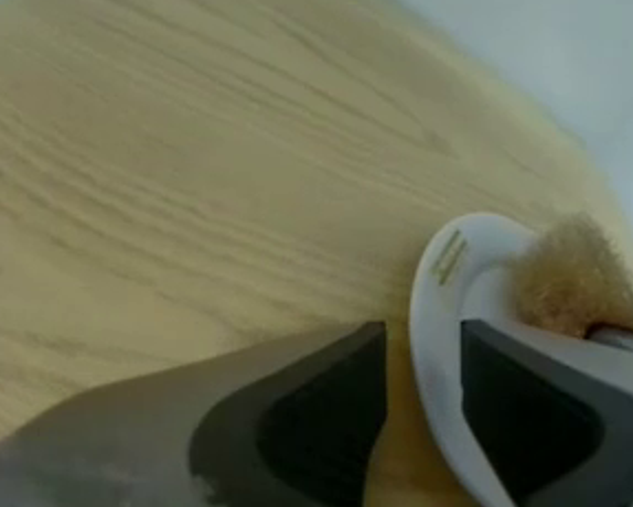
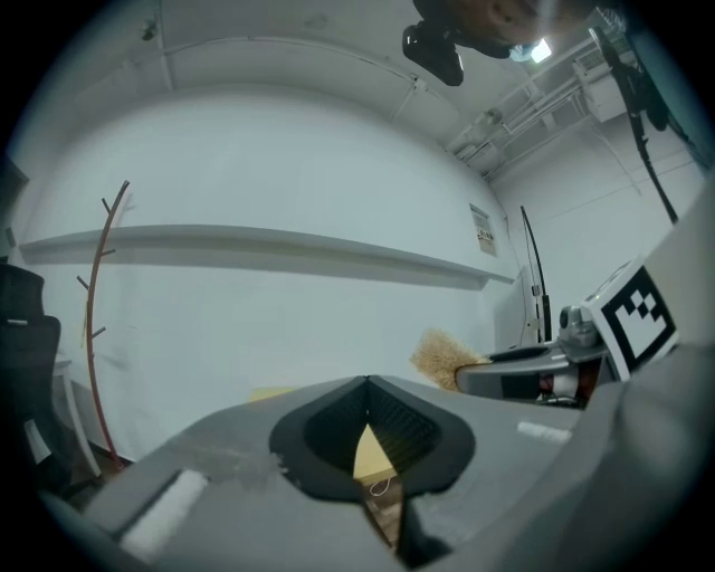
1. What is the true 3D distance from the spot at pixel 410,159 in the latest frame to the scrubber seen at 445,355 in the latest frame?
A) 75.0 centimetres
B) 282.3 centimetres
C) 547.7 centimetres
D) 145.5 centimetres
D
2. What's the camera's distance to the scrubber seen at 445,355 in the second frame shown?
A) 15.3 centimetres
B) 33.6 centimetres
A
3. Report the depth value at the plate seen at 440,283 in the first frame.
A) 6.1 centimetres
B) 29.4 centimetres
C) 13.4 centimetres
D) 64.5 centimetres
C
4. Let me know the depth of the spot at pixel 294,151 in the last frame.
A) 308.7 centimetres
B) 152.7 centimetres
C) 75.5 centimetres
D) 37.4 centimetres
C
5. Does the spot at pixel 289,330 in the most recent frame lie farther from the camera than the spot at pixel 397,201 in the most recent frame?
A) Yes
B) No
B
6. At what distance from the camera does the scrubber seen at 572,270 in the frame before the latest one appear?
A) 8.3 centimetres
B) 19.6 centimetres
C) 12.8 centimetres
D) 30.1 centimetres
C
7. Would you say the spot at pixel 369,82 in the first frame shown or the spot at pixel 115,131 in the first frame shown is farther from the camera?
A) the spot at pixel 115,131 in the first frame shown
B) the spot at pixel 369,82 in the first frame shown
B
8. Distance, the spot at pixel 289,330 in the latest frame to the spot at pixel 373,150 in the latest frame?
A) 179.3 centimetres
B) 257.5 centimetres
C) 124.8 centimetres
C
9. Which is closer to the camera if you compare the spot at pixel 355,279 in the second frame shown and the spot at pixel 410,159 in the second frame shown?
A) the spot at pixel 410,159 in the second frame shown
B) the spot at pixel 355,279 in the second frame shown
B
